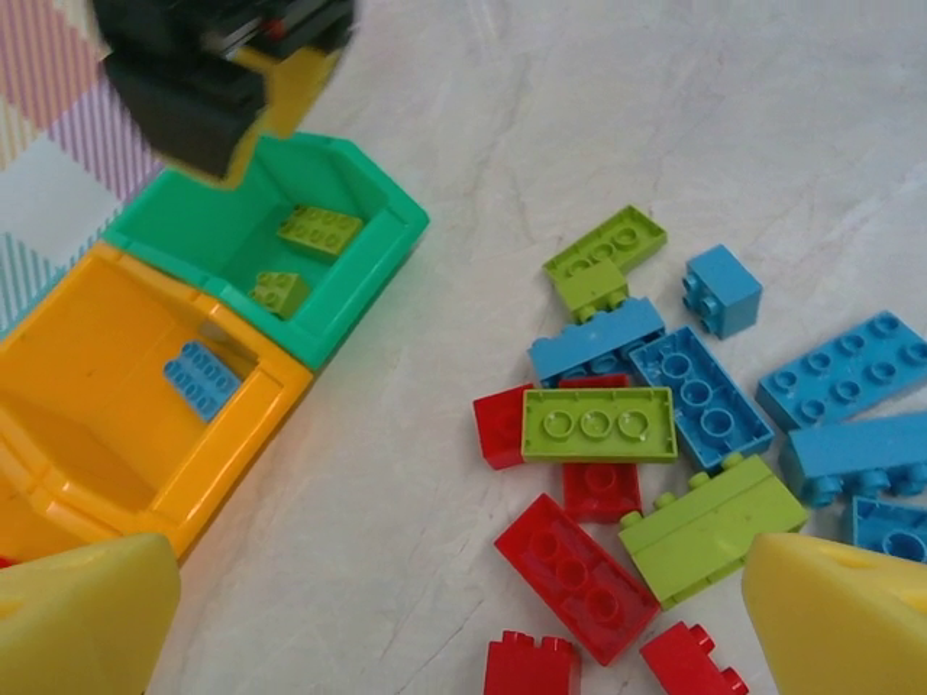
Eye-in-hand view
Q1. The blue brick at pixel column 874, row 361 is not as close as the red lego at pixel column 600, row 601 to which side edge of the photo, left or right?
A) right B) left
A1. B)

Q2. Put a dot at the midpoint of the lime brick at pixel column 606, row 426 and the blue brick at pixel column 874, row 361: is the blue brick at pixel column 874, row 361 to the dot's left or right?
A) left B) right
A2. B)

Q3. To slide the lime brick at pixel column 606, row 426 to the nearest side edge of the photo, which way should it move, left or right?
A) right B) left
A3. A)

